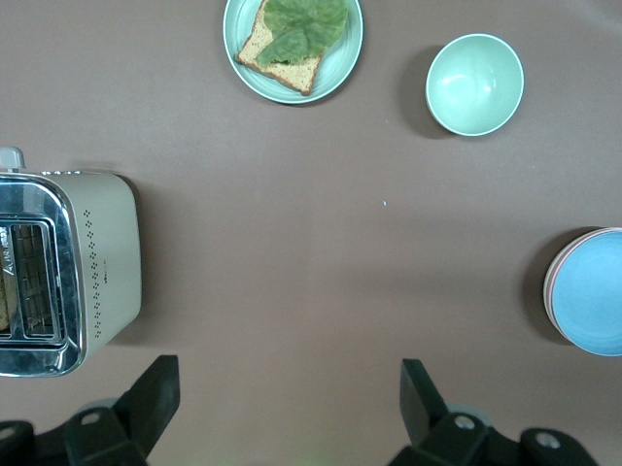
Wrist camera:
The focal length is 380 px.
What's the distance to the blue plate near (593, 292) from the camera position?
[A] 2.316 metres
[B] 0.600 metres
[C] 1.179 metres
[B] 0.600 metres

Not the pixel distance, the real one: how far is pixel (254, 98) from the blue plate near (593, 292)?
[A] 0.109 metres
[B] 0.347 metres
[C] 0.619 metres
[D] 0.195 metres
[C] 0.619 metres

Find the depth of pixel (81, 320).
[A] 0.454 metres
[B] 0.744 metres
[C] 1.997 metres
[D] 1.219 metres
[A] 0.454 metres

Quick check: how far is pixel (528, 186) from pixel (221, 165)?
[A] 0.150 metres
[B] 0.487 metres
[C] 0.270 metres
[B] 0.487 metres

